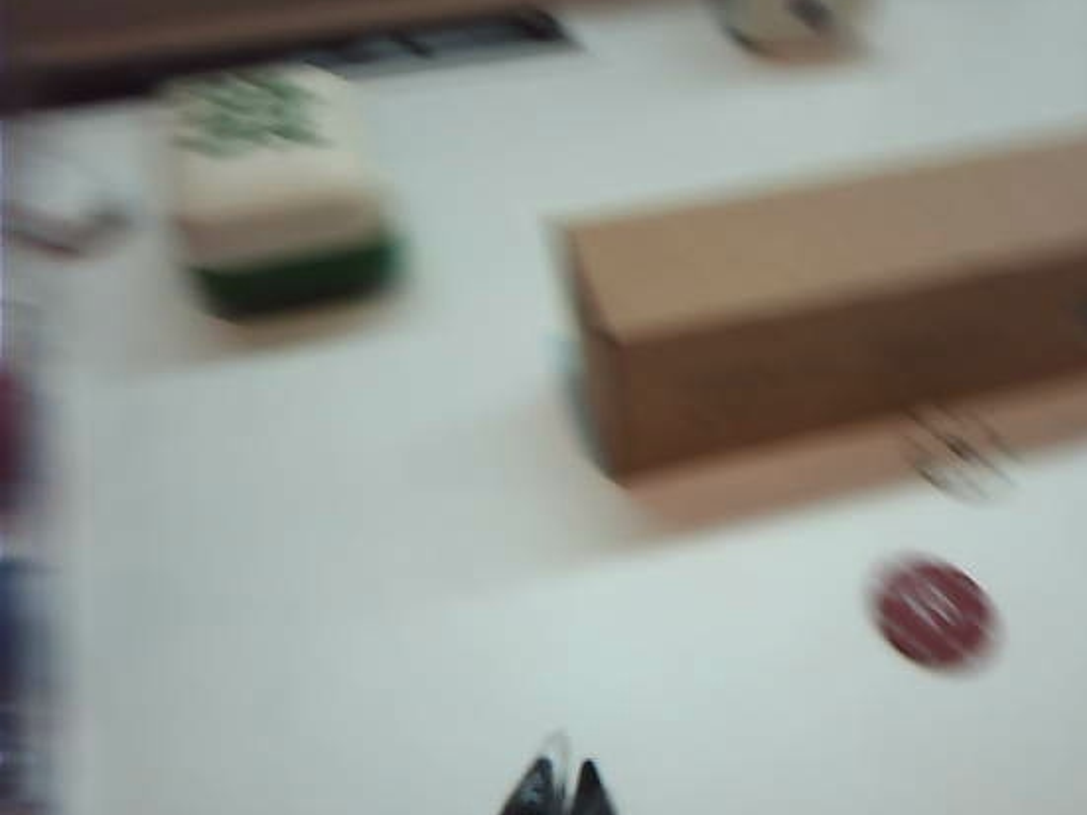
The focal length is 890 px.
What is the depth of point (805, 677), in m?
0.281
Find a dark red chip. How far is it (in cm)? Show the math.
Location: (936, 614)
Opposite edges: (872, 613), (995, 613)
Apparent span = 995 - 872 = 123 px
True span: about 4.0 cm
Depth = focal length * true span / apparent span = 890 * 4.0 / 123 = 28.9 cm
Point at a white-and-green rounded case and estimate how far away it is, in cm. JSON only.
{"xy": [277, 190], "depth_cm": 34.7}
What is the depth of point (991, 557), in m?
0.309
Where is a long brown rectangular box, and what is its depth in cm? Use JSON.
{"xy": [928, 277], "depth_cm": 29.9}
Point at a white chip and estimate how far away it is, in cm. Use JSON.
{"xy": [959, 454], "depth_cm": 33.7}
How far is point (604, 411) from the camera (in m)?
0.307
